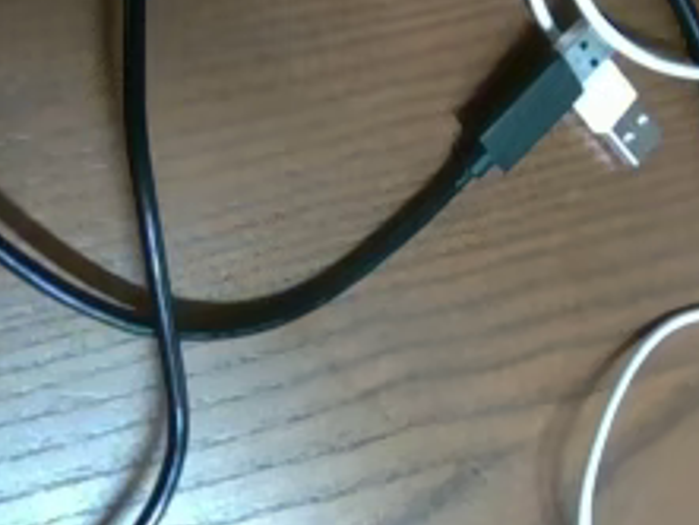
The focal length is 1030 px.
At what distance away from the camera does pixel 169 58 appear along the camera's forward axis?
213mm

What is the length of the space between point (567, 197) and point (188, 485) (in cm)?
11.2

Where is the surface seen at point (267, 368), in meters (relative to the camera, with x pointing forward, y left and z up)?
(0.228, 0.018, -0.023)

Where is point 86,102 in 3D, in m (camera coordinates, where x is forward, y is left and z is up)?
(0.208, 0.052, 0.032)

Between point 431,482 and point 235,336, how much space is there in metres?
0.06

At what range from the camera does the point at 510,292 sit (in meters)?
0.25

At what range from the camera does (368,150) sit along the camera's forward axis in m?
0.23

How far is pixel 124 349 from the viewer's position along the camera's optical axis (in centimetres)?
21.7

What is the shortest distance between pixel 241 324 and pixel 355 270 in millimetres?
28

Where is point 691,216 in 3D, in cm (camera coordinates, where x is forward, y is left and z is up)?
(26.2, -8.8, 1.2)

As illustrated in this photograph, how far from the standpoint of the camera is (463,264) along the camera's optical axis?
241 millimetres

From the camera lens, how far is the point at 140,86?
0.680 ft

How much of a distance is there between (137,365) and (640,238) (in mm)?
127

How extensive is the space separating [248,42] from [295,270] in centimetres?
5.0

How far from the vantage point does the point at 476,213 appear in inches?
9.48

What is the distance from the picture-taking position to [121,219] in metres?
0.21

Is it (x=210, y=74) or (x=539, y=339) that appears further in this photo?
(x=539, y=339)

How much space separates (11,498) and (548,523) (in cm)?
12.9

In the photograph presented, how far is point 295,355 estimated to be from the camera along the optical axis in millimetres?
230
